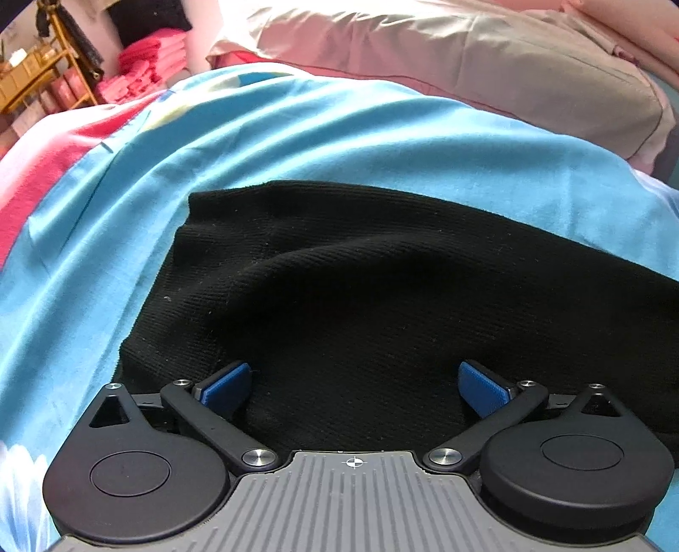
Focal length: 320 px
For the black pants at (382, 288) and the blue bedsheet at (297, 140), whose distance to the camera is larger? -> The blue bedsheet, it's more distant.
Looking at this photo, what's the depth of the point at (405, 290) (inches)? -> It's roughly 6.0 inches from the lens.
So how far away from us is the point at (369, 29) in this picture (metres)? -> Its depth is about 0.506 metres.
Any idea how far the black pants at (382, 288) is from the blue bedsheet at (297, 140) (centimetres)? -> About 13.9 centimetres.
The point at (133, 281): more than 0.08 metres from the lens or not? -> Yes.
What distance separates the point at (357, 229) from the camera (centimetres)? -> The depth is 17.0 centimetres.
